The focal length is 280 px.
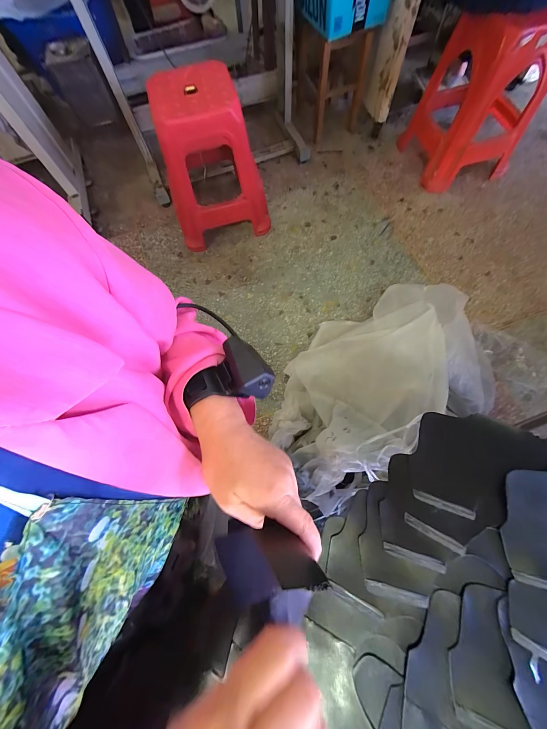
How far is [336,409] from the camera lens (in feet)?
2.81

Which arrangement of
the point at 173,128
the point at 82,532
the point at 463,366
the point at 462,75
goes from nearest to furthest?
the point at 82,532, the point at 463,366, the point at 173,128, the point at 462,75

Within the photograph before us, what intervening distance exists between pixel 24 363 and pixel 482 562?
1.176ft

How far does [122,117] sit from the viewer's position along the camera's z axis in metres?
1.43

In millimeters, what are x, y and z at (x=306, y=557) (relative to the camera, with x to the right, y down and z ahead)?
(30, 176, 250)

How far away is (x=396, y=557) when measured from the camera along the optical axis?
0.24 metres

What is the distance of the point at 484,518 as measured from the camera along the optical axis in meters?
0.24

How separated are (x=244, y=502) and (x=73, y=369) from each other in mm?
146

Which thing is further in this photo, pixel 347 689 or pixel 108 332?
pixel 347 689

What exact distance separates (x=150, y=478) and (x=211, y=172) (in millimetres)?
1745

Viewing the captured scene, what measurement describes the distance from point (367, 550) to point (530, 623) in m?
0.13

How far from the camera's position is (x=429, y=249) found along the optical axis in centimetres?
124.2

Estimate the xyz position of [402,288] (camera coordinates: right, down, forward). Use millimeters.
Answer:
(418, -247, 892)

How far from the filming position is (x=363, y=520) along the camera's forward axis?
9.93 inches

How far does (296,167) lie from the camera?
1.51 m

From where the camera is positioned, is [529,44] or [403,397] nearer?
[403,397]

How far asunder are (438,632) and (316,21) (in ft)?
7.10

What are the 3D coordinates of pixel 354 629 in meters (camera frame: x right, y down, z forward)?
(0.065, 0.214, 0.223)

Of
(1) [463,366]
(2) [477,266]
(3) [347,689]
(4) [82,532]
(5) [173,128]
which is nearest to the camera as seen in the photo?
(4) [82,532]

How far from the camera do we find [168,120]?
3.029 feet

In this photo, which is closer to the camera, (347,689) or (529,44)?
(347,689)

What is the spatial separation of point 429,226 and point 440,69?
583 mm

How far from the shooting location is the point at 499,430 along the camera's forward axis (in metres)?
0.26
